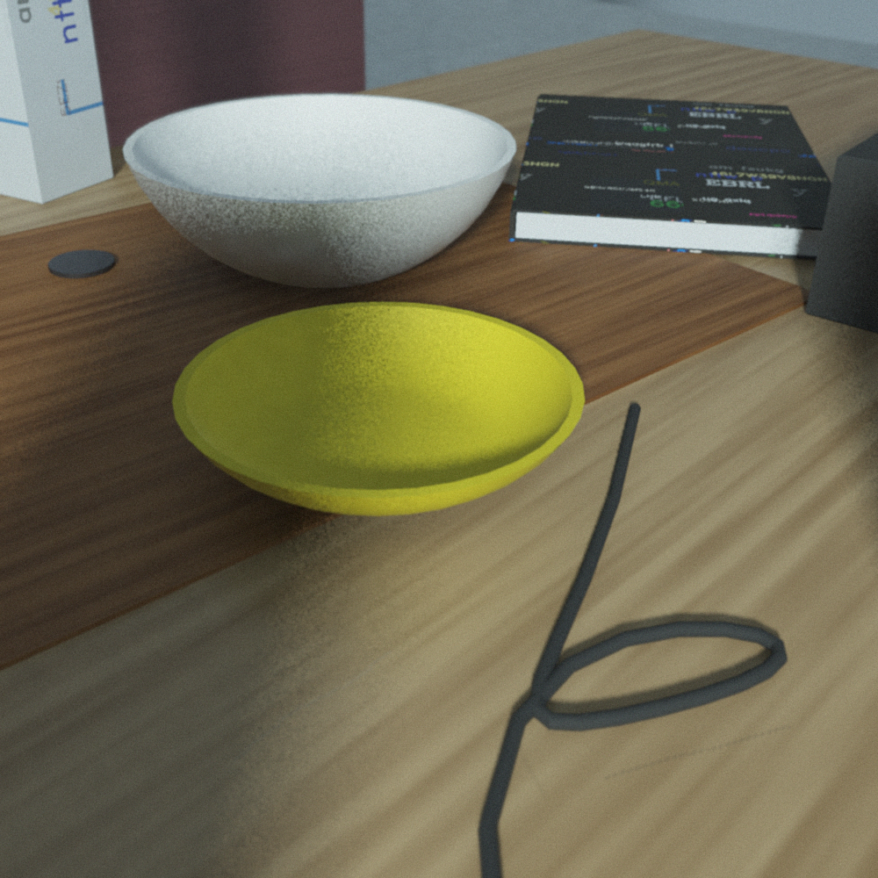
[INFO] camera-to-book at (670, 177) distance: 0.444 m
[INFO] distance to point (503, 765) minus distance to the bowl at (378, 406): -0.105 m
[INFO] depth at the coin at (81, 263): 0.382 m
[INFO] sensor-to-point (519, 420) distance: 0.281 m
